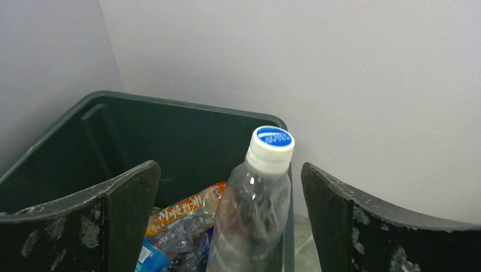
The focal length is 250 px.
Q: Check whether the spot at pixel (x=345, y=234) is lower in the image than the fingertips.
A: Yes.
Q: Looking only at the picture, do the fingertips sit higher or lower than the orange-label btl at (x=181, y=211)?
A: Higher.
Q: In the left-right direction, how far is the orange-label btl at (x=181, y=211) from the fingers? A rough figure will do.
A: Left: 3 inches.
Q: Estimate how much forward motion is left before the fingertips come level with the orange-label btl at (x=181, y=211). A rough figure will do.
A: 3 inches.
